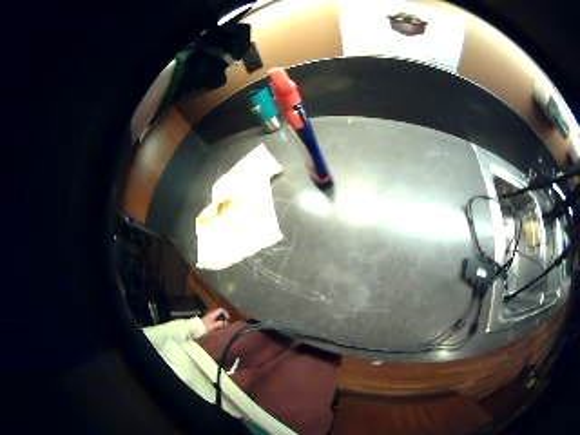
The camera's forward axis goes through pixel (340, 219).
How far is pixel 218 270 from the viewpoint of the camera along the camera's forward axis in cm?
31.9

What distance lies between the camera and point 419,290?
0.240m

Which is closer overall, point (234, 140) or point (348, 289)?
point (348, 289)

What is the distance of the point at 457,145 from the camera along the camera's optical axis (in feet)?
1.094

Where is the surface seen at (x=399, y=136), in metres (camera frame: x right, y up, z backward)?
(0.175, 0.243, -0.371)

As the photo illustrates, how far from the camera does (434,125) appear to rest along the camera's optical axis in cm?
34.1

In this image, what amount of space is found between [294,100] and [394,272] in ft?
1.080

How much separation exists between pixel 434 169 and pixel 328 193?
10.82 inches

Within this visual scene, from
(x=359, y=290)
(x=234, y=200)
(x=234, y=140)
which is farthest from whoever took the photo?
(x=234, y=140)

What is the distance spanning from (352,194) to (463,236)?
0.273 metres

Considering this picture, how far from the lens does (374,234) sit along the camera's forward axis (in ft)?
0.949

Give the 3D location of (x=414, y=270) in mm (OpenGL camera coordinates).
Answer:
(143, -100, -254)

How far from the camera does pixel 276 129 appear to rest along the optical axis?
1.538 ft

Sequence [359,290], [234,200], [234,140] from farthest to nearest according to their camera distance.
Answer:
[234,140] > [234,200] > [359,290]

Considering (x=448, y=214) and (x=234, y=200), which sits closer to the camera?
(x=448, y=214)

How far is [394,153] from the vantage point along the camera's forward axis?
0.353m

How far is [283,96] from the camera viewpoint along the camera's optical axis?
0.145m

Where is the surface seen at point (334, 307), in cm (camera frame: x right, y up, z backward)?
(-1.1, -16.9, -25.4)

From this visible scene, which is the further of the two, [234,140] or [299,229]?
[234,140]

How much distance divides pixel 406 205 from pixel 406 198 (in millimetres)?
18

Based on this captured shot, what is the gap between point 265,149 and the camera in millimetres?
439

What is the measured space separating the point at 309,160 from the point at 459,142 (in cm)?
48.0

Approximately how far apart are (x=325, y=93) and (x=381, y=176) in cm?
33.8
